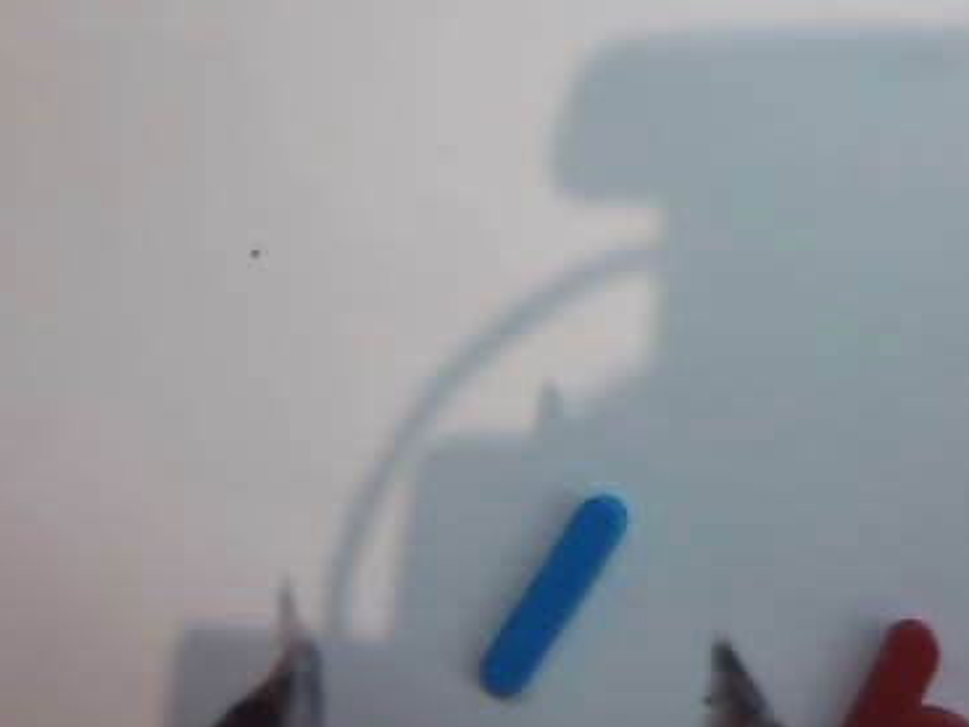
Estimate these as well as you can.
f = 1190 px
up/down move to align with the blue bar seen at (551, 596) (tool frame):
0.06 meters down
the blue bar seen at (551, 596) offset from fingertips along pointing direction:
0.06 meters
